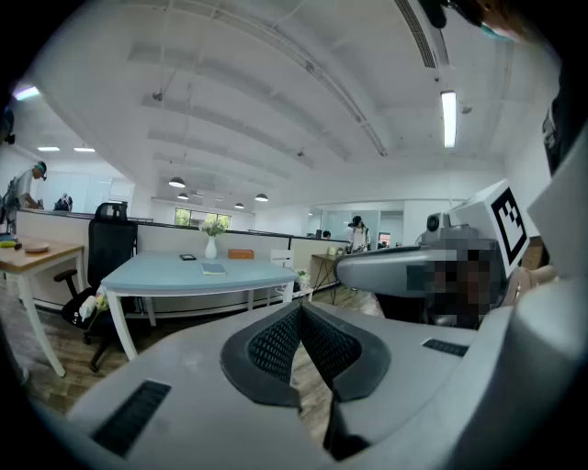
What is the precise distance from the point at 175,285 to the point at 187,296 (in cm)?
102.6

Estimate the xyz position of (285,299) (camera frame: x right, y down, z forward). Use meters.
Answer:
(-0.099, 0.526, 1.054)

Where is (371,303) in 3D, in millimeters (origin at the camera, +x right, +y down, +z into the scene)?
(1307, 1220, 2139)

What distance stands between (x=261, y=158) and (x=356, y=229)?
4.06 metres

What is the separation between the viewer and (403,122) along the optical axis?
1875 millimetres

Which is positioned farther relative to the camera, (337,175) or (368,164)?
(337,175)

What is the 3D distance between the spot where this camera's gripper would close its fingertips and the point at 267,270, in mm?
1019

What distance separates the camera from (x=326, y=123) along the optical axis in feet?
8.77

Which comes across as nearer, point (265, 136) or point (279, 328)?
point (279, 328)

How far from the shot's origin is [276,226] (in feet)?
19.21

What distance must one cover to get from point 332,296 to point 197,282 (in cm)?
225.7

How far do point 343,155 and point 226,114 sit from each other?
11.103ft

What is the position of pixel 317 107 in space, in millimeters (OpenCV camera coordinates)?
(406, -2613, 2251)

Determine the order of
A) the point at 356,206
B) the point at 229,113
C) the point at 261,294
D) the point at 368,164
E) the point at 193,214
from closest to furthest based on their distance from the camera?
the point at 261,294 → the point at 229,113 → the point at 368,164 → the point at 356,206 → the point at 193,214

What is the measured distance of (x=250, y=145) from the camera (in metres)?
3.83

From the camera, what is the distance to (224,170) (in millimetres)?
4985

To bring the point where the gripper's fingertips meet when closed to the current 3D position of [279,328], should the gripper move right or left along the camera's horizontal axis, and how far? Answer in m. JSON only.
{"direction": "left", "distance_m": 0.019}

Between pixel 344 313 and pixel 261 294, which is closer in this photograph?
pixel 344 313

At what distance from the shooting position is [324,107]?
86.65 inches

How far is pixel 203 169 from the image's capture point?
177.99 inches

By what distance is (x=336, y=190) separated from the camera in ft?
13.48

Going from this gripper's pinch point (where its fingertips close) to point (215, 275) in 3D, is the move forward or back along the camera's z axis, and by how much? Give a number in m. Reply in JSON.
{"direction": "forward", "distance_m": 0.649}

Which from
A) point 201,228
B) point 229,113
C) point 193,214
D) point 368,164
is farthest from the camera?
point 193,214

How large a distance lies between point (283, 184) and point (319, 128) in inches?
125.87

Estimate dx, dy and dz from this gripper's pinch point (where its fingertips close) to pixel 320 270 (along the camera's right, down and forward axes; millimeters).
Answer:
(403, 601, 2358)

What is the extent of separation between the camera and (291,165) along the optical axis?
4.93 m

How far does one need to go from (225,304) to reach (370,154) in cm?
471.4
